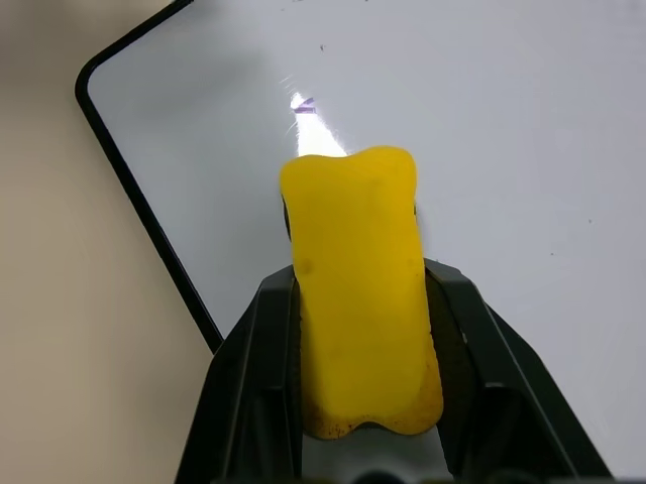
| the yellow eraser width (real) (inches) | 1.0 |
